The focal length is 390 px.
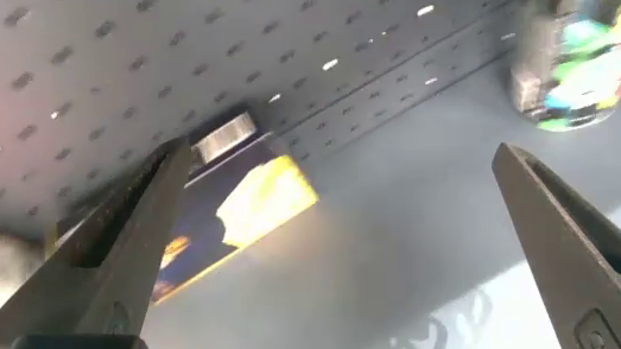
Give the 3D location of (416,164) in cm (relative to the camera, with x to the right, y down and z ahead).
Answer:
(8.7, -0.9, 31.8)

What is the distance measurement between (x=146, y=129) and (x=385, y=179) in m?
0.184

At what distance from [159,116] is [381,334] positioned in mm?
205

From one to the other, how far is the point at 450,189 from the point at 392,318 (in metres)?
0.107

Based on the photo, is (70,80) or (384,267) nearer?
(70,80)

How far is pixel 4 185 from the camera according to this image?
0.761ft

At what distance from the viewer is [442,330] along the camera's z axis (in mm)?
257

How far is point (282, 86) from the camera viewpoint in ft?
0.878

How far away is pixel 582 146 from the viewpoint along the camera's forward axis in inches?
11.18

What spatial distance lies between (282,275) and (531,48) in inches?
9.30

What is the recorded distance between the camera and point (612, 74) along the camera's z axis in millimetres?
244

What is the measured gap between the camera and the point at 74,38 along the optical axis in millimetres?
188

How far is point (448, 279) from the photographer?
0.888ft

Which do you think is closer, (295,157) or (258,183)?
(258,183)

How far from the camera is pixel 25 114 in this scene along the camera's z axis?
0.675 ft

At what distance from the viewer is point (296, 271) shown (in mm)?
306

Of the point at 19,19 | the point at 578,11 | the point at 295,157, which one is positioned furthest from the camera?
the point at 295,157

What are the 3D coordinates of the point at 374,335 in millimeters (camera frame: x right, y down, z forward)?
(45, 111, 268)

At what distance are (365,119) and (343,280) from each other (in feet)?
0.437

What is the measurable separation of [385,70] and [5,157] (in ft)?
0.829

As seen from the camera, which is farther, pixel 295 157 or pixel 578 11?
pixel 295 157

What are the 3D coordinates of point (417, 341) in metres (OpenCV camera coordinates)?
(0.071, 0.111, 0.258)

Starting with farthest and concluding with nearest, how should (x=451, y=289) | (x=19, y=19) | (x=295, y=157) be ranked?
(x=295, y=157), (x=451, y=289), (x=19, y=19)
